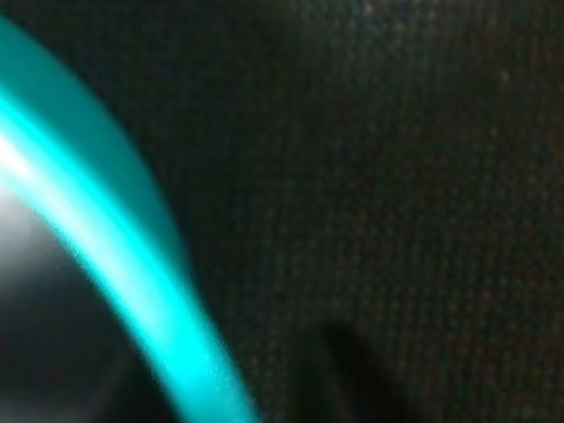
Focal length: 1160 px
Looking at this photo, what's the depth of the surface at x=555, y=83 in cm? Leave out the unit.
14.8
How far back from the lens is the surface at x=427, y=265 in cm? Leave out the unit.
15.2
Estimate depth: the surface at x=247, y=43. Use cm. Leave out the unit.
14.2
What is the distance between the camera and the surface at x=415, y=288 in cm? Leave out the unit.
15.2
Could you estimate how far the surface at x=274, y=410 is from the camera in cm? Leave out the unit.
15.3
